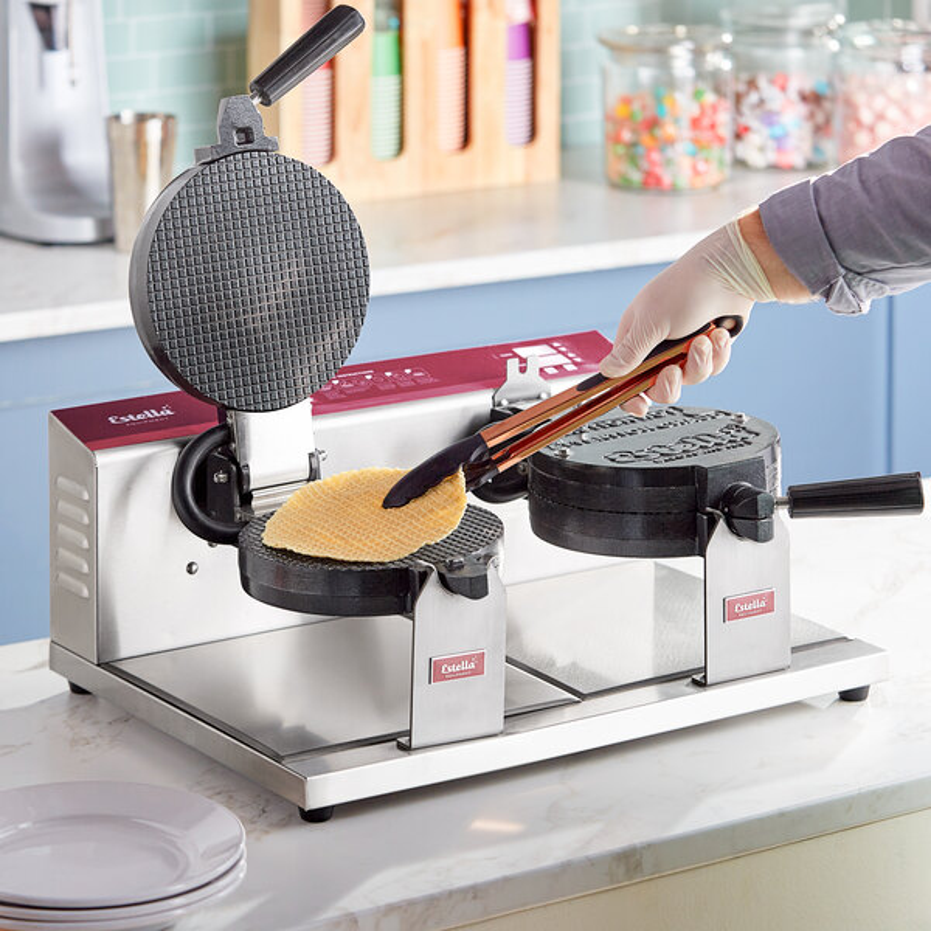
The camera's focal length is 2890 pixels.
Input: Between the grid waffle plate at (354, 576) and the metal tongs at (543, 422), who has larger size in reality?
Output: metal tongs
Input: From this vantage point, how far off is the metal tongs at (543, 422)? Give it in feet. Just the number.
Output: 6.8
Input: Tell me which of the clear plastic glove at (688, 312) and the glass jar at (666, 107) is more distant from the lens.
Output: glass jar
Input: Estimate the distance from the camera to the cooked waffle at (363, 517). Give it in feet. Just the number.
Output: 6.7
